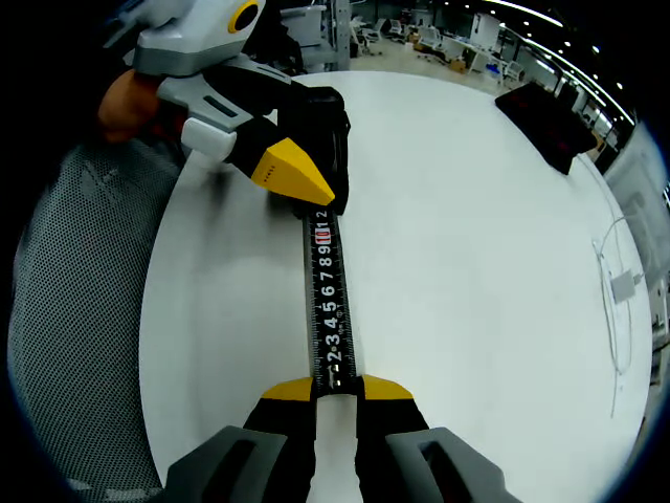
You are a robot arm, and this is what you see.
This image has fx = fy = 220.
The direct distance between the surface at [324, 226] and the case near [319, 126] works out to 7.4cm.
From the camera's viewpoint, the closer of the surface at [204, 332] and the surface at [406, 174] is the surface at [204, 332].
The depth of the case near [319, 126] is 13.5cm.
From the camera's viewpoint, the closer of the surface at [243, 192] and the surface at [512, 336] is the surface at [512, 336].
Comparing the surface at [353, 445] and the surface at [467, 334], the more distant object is the surface at [467, 334].
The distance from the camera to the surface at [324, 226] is 14.6cm.
